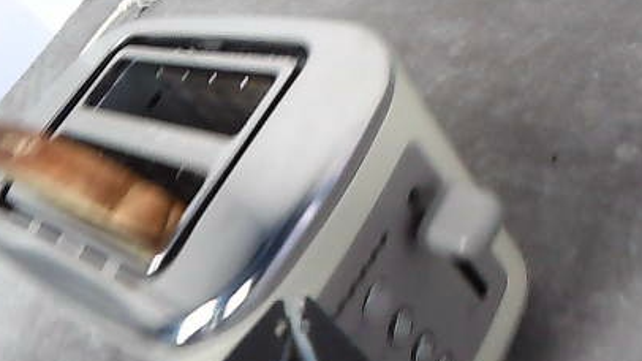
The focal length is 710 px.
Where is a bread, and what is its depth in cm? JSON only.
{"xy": [84, 190], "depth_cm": 28.5}
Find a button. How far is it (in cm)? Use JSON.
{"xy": [467, 220], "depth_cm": 25.7}
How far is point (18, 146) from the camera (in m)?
0.279
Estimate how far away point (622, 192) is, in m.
0.382
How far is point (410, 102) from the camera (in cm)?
27.7
